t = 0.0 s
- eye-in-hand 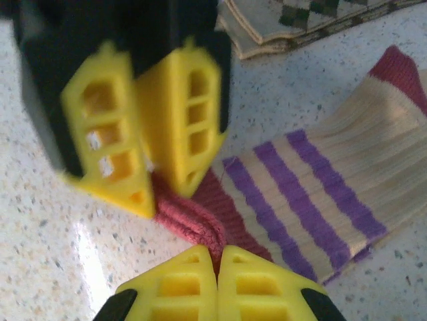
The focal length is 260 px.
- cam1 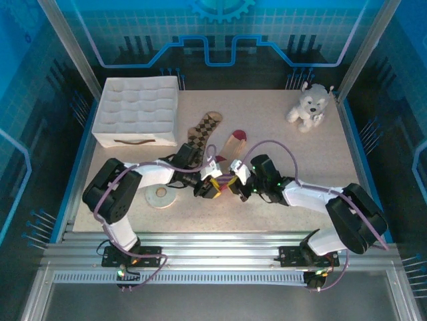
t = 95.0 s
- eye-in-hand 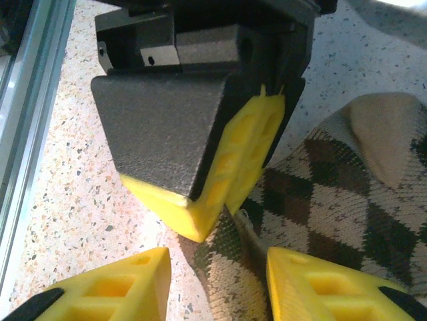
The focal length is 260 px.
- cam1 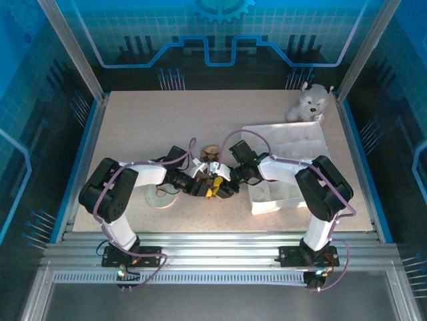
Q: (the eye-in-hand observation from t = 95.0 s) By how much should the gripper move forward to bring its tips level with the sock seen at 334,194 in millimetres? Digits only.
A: 34
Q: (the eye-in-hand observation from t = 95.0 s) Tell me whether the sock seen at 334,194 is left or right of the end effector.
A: right
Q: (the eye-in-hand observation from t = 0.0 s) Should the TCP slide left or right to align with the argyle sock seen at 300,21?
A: right
